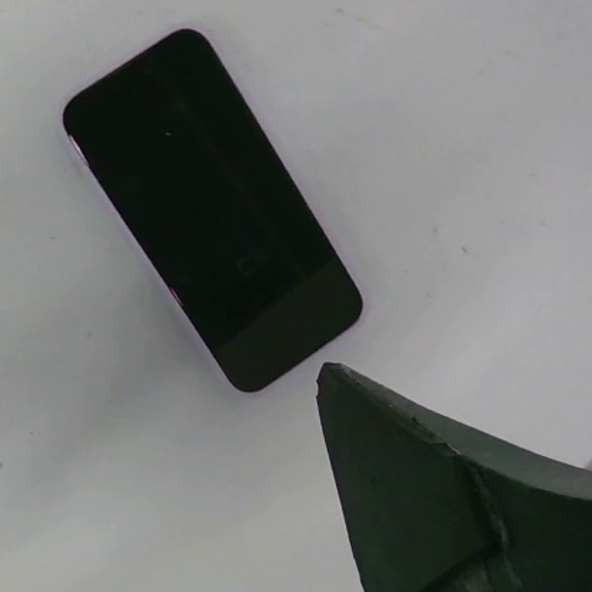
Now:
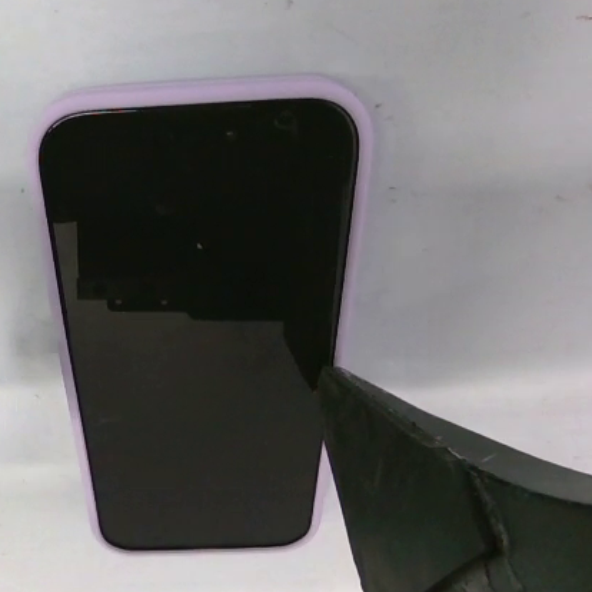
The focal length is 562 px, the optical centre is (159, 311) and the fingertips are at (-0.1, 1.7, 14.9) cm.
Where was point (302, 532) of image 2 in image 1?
[358, 313]
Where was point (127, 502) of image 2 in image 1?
[239, 349]
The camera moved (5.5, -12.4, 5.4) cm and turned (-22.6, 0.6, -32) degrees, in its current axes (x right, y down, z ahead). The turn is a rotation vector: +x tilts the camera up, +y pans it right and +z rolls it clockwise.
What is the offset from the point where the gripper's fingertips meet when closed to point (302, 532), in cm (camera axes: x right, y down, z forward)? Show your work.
Same point in image 1: (358, 313)
Lens distortion: small
With the camera's turn undone = (358, 313) rotated by (22.6, -0.6, 32) degrees = (389, 205)
Shift in y = 205 - 532 = -327 px
Pixels from centre = 205 - 311 = -106 px
Depth = (focal length * move down - pixels from centre * move ahead) / shift = (562 * (-12.4) - (-106) * 5.4) / (-327) = (-6968.8 - (-572.4)) / (-327) = -6396.4 / (-327) = 19.6 cm
Right of the camera = (x - centre x) * depth / focal length = (302 - 159) * 19.6 / 562 = 5.0 cm
Down from the camera = (y - centre y) * depth / focal length = (532 - 311) * 19.6 / 562 = 7.7 cm
Offset = (right, down, depth) - fingertips = (5.0, 7.7, 19.6) - (-0.1, 1.7, 14.9) = (5.1, 6.0, 4.7) cm
Between the fingers? no
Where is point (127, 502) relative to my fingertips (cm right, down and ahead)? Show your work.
Same point in image 1: (239, 349)
Lens distortion: small
With the camera's turn undone = (239, 349) rotated by (22.6, -0.6, 32) degrees = (265, 170)
Shift in y = 170 - 502 = -332 px
Pixels from centre = 170 - 311 = -141 px
Depth = (focal length * move down - pixels from centre * move ahead) / shift = (562 * (-12.4) - (-141) * 5.4) / (-332) = (-6968.8 - (-761.4)) / (-332) = -6207.4 / (-332) = 18.7 cm
Right of the camera = (x - centre x) * depth / focal length = (127 - 159) * 18.7 / 562 = -1.1 cm
Down from the camera = (y - centre y) * depth / focal length = (502 - 311) * 18.7 / 562 = 6.4 cm
Offset = (right, down, depth) - fingertips = (-1.1, 6.4, 18.7) - (-0.1, 1.7, 14.9) = (-1.0, 4.7, 3.8) cm
Between the fingers? no
